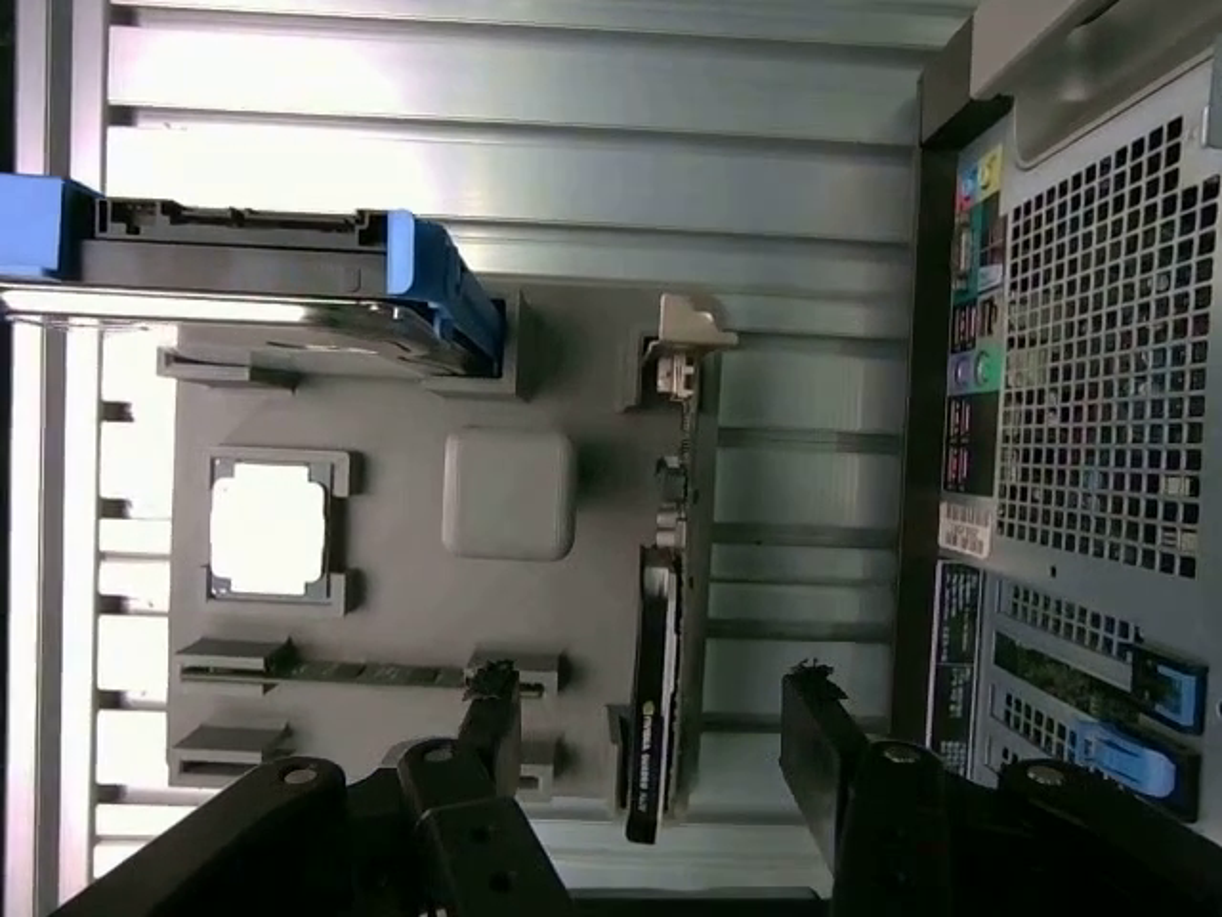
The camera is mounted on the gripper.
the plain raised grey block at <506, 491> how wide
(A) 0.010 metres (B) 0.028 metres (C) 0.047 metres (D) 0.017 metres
B
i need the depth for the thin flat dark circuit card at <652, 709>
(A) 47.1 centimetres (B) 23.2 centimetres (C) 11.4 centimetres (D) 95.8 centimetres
B
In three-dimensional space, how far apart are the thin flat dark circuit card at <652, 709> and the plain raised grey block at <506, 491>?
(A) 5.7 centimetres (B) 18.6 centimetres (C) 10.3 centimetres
C
